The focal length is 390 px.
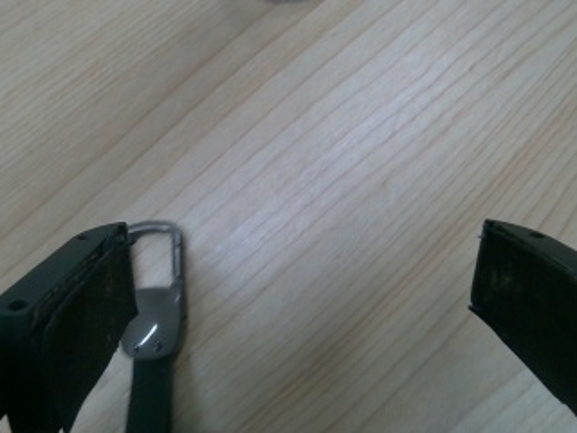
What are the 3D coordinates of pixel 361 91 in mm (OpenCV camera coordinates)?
(25, -43, 137)

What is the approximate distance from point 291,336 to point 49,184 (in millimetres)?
98

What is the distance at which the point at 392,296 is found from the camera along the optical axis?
12.4 centimetres

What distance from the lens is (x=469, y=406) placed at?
11.8 cm

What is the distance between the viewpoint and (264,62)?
5.48 inches

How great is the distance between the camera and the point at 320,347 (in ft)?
0.398

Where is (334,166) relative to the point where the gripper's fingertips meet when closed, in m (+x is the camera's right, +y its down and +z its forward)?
(0.013, -0.023, 0.019)

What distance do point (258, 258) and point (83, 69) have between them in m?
0.096

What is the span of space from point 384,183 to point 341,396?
6.8 centimetres

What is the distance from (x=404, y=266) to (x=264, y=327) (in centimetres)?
4.8

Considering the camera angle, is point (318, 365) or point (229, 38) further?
point (229, 38)

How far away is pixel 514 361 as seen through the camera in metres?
0.120

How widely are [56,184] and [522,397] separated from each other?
16.3 cm

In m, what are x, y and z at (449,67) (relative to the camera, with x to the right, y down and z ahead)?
(0.055, -0.051, 0.138)

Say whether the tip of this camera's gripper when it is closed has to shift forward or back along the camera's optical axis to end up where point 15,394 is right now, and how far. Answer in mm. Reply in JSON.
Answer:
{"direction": "back", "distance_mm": 56}

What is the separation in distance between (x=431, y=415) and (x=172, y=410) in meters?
0.078

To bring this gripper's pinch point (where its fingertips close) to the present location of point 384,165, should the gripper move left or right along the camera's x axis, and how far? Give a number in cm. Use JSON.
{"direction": "right", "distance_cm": 2.9}

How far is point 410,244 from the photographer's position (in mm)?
127

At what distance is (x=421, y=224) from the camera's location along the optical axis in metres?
0.128

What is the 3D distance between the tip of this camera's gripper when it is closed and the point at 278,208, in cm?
2.0

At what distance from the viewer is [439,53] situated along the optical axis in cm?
13.9

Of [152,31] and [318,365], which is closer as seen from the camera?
[318,365]

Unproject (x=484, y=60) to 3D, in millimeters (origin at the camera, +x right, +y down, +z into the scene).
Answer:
(67, -54, 138)

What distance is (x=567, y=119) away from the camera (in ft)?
0.439
